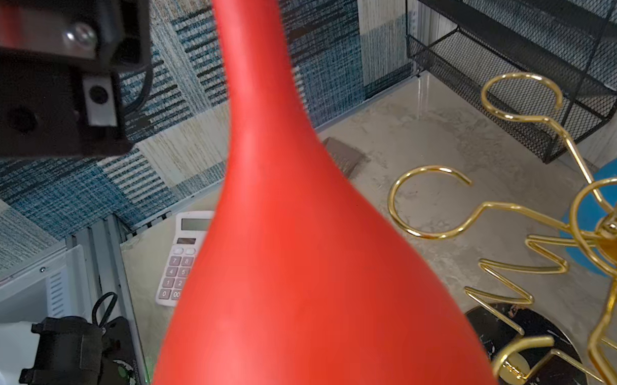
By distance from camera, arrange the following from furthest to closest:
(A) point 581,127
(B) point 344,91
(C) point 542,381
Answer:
(B) point 344,91 > (A) point 581,127 > (C) point 542,381

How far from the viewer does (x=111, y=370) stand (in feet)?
1.459

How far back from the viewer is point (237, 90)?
65mm

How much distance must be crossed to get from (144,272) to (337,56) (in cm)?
52.2

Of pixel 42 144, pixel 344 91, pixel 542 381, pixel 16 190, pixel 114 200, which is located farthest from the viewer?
pixel 344 91

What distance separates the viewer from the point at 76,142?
126 millimetres

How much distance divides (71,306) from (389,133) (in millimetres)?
615

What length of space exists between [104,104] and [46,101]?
0.054 feet

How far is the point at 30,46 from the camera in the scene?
0.329 feet

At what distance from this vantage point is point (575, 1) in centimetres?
47.7

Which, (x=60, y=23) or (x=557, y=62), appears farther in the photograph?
(x=557, y=62)

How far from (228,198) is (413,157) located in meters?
0.593

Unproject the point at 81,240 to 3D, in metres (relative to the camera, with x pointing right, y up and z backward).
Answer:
(-0.413, -0.086, -0.666)

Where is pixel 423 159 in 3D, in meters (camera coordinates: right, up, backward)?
(0.209, 0.053, -0.608)

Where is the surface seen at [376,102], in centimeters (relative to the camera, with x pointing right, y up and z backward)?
(14.8, 17.6, -73.3)

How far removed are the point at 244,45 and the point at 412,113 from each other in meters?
0.674

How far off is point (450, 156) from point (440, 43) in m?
0.219

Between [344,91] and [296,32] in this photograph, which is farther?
[344,91]

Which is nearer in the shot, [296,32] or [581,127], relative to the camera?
[581,127]

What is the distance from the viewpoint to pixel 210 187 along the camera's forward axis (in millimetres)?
742

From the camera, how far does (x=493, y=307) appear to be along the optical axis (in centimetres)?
40.6

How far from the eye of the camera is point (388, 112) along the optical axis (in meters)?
0.703

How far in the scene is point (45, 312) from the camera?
587 mm
